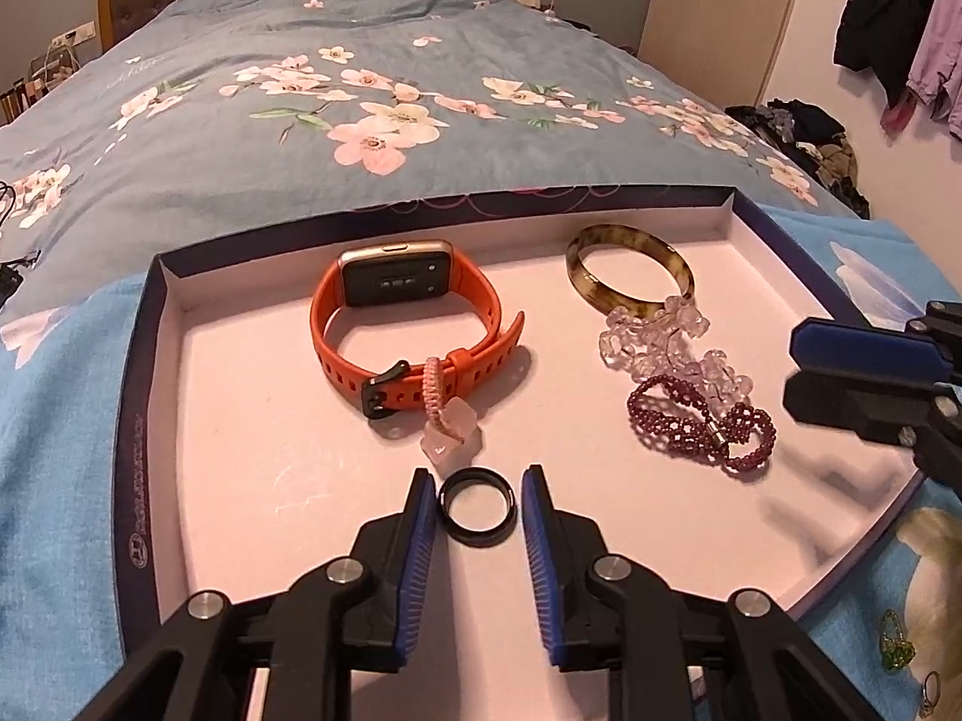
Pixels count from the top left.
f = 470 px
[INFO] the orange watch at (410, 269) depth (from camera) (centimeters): 16.6
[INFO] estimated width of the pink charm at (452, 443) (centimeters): 1.9
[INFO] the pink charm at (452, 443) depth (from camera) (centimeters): 13.5
